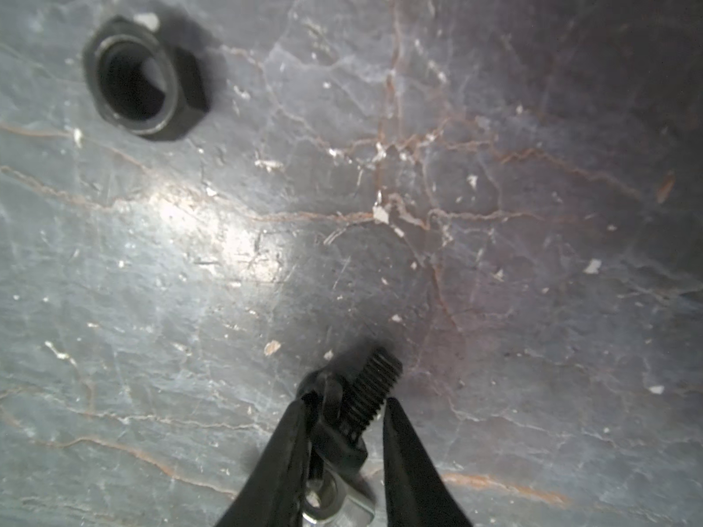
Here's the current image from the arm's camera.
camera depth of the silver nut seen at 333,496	4.3 in
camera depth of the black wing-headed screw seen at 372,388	3.8 in
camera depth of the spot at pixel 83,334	3.9 in
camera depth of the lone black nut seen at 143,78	2.7 in
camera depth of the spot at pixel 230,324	3.8 in
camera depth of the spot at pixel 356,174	3.1 in
